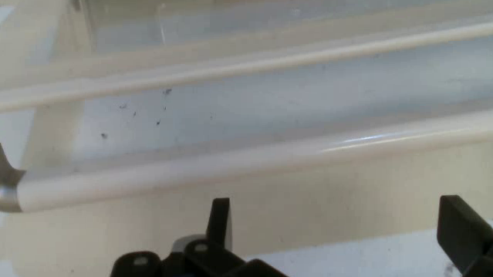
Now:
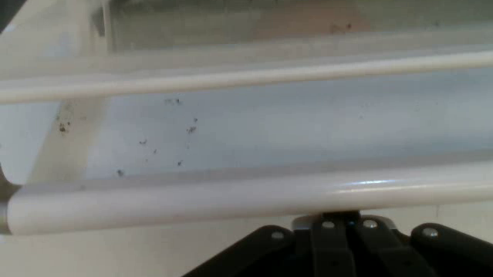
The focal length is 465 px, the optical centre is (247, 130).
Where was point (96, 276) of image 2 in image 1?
[87, 240]
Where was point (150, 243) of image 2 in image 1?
[136, 207]
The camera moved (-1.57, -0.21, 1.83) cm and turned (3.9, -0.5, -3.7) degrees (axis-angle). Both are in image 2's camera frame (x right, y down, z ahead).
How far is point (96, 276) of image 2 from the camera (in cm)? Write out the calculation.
Same point in image 1: (87, 240)
Lens distortion: small
Without the rotation = (87, 240) rotated by (-3.9, 0.5, 3.7) degrees = (81, 263)
Disparity in x = 81 - 96 = -15 px
Pixels from centre = 81 - 247 = -166 px
Depth = (focal length · move right - pixels from centre · move ahead) / disparity = (465 · (-1.57) - (-166) · 1.83) / (-15) = (-730.05 - (-303.78)) / (-15) = -426.27 / (-15) = 28.4 cm
